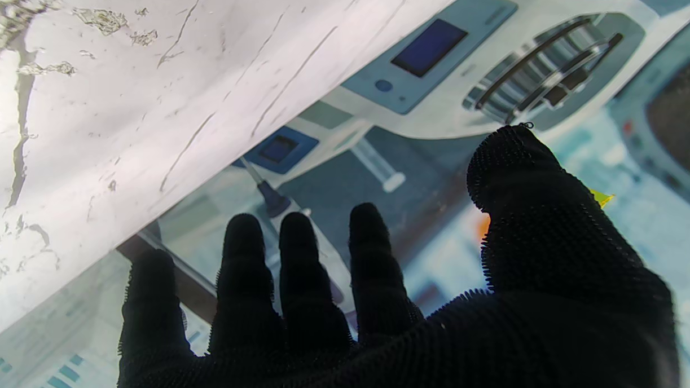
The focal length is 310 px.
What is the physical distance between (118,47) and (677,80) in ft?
2.471

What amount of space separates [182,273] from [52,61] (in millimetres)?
448

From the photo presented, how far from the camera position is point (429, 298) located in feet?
1.493

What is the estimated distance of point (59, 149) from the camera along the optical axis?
0.368 ft

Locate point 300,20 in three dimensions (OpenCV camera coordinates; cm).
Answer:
(-2.1, -8.4, 14.7)

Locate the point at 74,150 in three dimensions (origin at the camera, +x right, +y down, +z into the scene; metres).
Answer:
(-0.108, -0.018, 0.118)

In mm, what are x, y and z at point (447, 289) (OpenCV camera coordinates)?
(148, 139, 456)

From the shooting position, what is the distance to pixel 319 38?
0.173 meters

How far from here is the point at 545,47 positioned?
536 mm

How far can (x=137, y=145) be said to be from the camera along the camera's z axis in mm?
144

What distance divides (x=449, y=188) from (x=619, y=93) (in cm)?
32.1

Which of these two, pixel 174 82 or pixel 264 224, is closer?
pixel 174 82

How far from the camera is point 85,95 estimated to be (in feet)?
0.326

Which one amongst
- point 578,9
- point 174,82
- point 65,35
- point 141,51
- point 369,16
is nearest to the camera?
point 65,35

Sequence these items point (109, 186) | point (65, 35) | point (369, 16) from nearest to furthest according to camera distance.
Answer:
point (65, 35) < point (109, 186) < point (369, 16)

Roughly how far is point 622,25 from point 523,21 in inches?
6.28

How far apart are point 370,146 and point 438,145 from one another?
10.9 cm

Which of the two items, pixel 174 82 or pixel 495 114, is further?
pixel 495 114

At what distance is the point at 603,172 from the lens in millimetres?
484

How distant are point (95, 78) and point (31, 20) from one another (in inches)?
1.08

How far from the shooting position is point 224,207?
485 millimetres

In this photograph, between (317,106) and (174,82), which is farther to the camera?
(317,106)

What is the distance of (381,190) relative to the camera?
1.608ft
